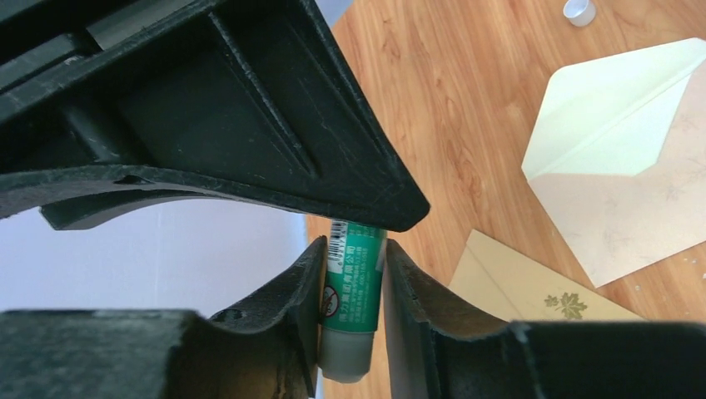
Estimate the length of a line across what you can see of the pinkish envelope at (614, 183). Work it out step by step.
True span ≈ 18.2 cm
Edges: (614, 56), (614, 279)
Span in pixels = 279 - 56 = 223 px
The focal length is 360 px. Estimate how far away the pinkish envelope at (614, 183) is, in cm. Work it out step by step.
Distance from the camera = focal length * true span / span in pixels = 360 * 18.2 / 223 = 29.4 cm
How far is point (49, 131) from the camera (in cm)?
8.4
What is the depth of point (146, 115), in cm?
9.1
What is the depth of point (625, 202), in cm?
28.6
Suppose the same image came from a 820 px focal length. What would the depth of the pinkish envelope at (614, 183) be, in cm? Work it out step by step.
Distance from the camera = focal length * true span / span in pixels = 820 * 18.2 / 223 = 66.9 cm
